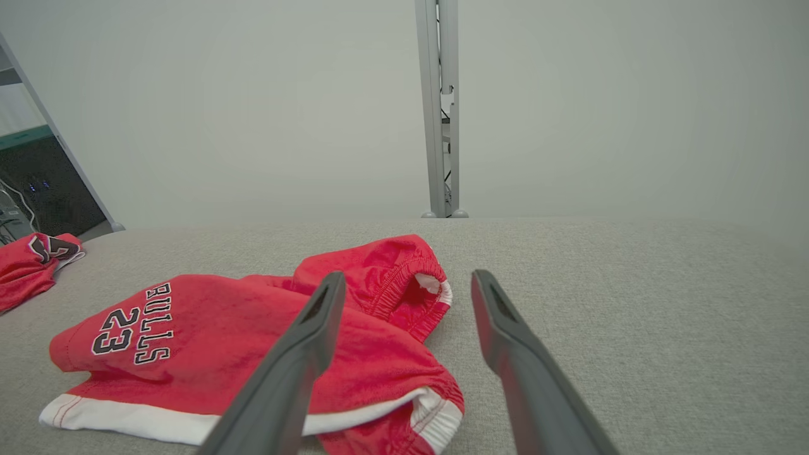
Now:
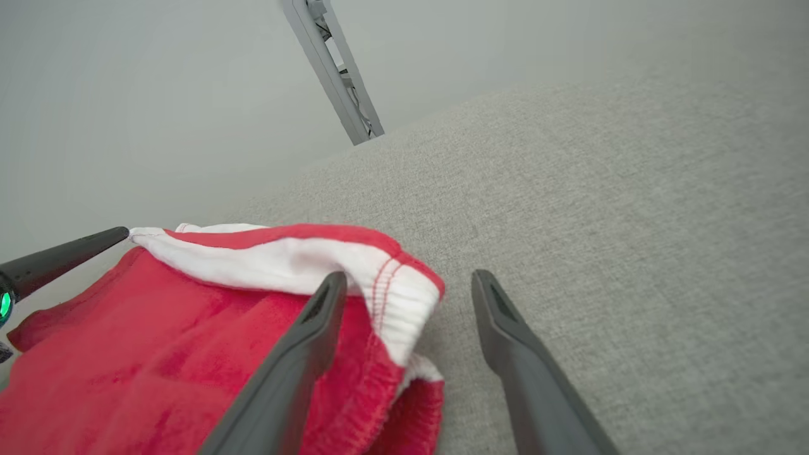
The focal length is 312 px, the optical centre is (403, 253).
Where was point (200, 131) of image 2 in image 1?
[316, 152]
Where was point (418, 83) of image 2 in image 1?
[501, 177]
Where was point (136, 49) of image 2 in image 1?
[299, 79]
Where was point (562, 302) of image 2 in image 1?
[596, 397]
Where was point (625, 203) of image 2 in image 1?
[646, 351]
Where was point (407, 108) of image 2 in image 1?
[484, 191]
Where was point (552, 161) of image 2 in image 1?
[606, 303]
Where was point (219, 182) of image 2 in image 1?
[311, 194]
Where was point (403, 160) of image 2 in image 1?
[496, 256]
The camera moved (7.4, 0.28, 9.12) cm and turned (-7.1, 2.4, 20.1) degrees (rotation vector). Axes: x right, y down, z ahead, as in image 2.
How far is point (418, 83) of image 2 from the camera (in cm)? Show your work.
Same point in image 1: (501, 177)
Lens distortion: small
With the camera's turn undone = (501, 177) rotated by (7.1, -2.4, -20.1) degrees = (451, 108)
Parallax in x = 451 - 418 = 33 px
Pixels from centre = 451 - 403 = 48 px
Depth = (focal length · move right - pixels from centre · move ahead) / parallax = (312 · 7.4 - 48 · 9.12) / 33 = (2308.8 - 437.76) / 33 = 1871.04 / 33 = 56.7 cm
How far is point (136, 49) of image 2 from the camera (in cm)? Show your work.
Same point in image 1: (299, 79)
Lens distortion: too large to triangulate
Estimated depth ≈ 48.7 cm
